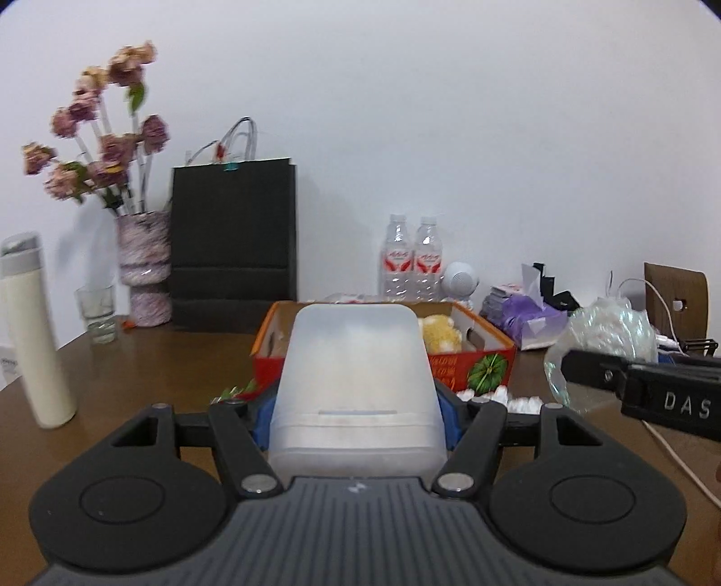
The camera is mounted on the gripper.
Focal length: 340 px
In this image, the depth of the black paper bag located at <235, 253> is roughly 59.3 cm.
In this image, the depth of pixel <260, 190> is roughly 57.0 cm.
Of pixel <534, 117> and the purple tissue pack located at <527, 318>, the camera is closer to the purple tissue pack located at <527, 318>.
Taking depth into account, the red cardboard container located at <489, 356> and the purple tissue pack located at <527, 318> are 21.6 cm apart.
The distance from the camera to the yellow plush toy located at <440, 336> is 50.5 cm.
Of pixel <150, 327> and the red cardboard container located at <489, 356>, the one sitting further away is pixel <150, 327>.
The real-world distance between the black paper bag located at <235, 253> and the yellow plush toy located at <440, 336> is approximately 39.3 cm.
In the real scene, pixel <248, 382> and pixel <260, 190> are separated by 34.0 cm, point to point.
